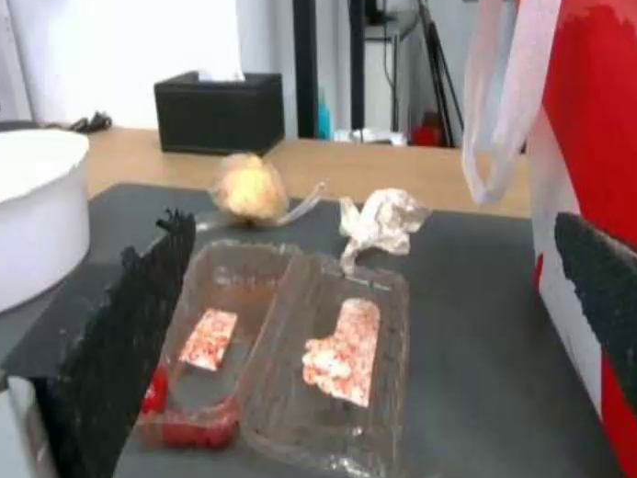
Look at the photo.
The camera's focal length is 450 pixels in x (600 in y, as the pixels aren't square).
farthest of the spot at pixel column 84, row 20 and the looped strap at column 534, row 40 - the spot at pixel column 84, row 20
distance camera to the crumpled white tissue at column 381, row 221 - 505 millimetres
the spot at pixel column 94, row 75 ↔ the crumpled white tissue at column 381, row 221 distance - 797 millimetres
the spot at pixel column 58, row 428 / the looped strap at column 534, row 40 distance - 226 millimetres
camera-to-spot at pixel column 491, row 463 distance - 289 millimetres
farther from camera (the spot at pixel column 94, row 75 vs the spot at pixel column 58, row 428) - the spot at pixel column 94, row 75
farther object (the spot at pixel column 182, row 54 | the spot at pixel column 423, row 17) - the spot at pixel column 423, row 17
